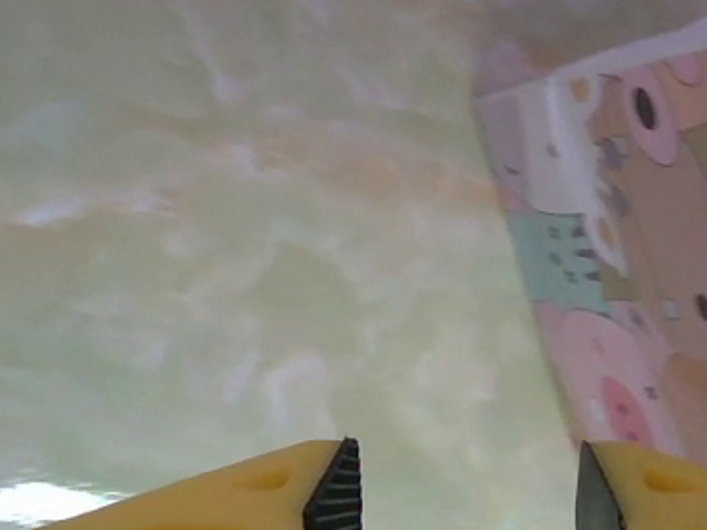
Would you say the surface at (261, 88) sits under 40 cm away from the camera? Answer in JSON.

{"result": true}

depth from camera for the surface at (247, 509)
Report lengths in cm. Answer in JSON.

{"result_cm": 7.7}

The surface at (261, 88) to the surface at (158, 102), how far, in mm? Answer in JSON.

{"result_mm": 28}

